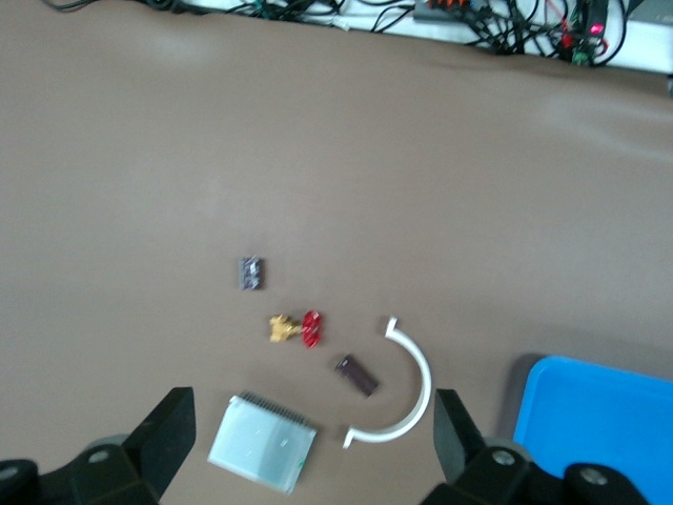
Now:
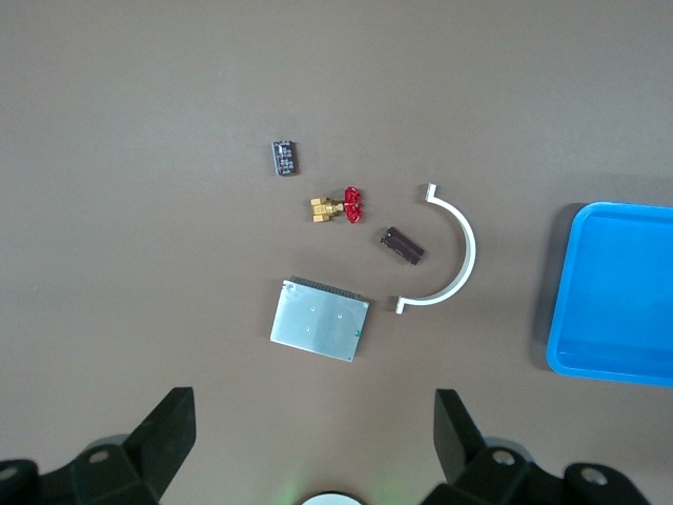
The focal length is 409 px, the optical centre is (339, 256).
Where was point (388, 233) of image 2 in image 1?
[345, 359]
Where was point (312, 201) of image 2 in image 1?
[273, 319]
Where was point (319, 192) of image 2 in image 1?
[281, 309]
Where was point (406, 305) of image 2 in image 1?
[354, 440]
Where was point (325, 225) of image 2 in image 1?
[283, 344]
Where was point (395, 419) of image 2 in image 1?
out of view
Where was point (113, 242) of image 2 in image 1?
[65, 331]
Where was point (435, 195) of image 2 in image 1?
[395, 328]
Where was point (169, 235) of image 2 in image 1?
[125, 331]
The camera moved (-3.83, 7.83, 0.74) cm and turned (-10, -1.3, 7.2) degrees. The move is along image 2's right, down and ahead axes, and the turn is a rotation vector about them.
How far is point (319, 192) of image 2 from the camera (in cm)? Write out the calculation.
In image 1: (281, 309)
Lens distortion: small
Without the rotation = (281, 309) rotated by (10, 1.3, -7.2) degrees = (293, 244)
Shift in y = 244 - 192 = 52 px
Pixels from centre = 244 - 256 = -12 px
Depth = (focal length * move down - pixels from centre * move ahead) / shift = (409 * 7.83 - (-12) * 0.74) / 52 = (3202.47 - (-8.88)) / 52 = 3211.35 / 52 = 61.8 cm
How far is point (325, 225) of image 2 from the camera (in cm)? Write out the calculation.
In image 1: (283, 344)
Lens distortion: small
Without the rotation = (283, 344) rotated by (10, 1.3, -7.2) degrees = (300, 277)
Shift in y = 277 - 225 = 52 px
Pixels from centre = 277 - 256 = 21 px
Depth = (focal length * move down - pixels from centre * move ahead) / shift = (409 * 7.83 - 21 * 0.74) / 52 = (3202.47 - 15.54) / 52 = 3186.93 / 52 = 61.3 cm
